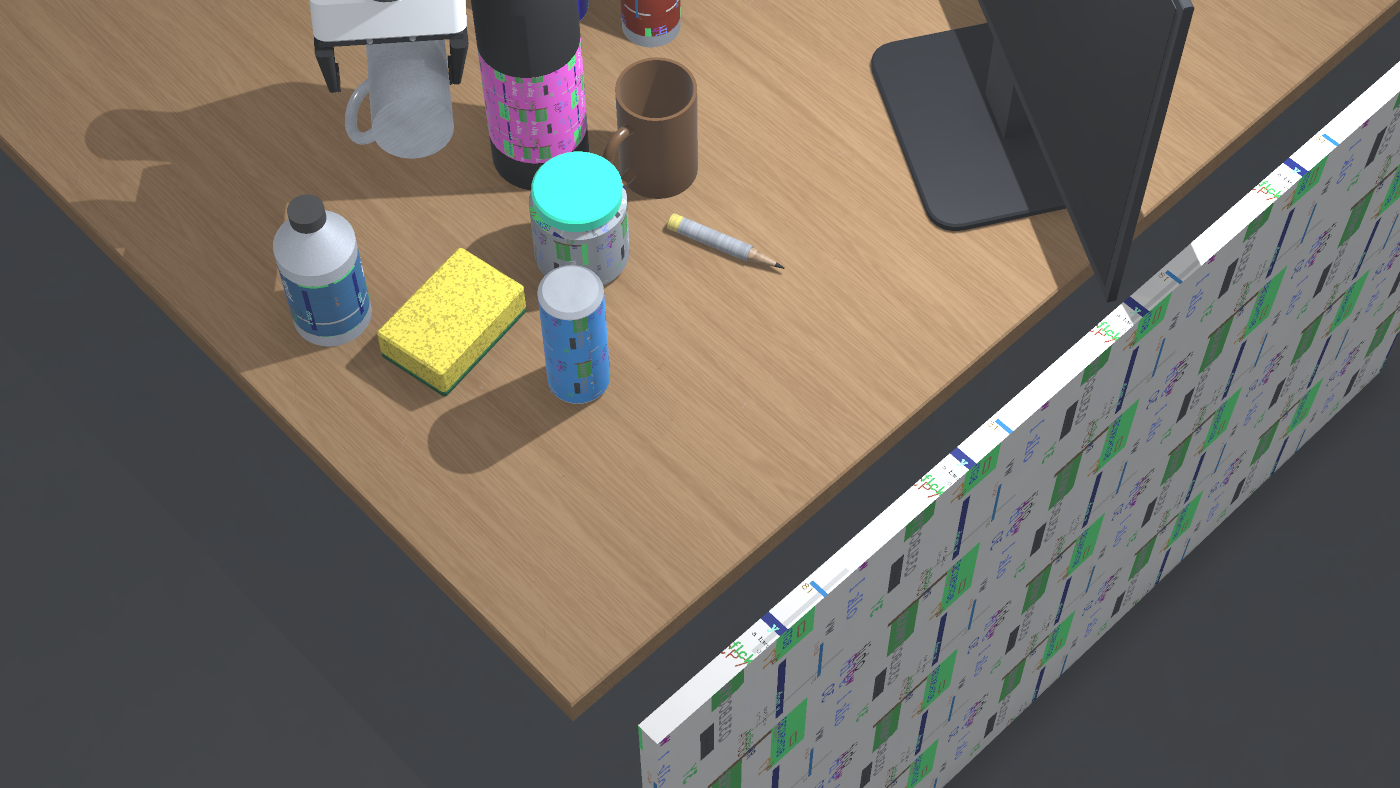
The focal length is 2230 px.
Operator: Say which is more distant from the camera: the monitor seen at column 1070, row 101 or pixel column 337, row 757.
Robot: pixel column 337, row 757
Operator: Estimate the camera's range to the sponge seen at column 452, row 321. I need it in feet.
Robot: 6 feet
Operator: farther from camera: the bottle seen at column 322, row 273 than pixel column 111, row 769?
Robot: no
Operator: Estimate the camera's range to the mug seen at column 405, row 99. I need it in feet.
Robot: 6 feet
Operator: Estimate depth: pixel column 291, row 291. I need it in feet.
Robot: 6 feet
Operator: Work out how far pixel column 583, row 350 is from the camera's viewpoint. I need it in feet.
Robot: 6 feet
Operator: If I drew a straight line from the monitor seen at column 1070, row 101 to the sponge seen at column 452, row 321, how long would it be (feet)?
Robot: 2 feet
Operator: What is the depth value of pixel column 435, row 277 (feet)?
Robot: 6 feet
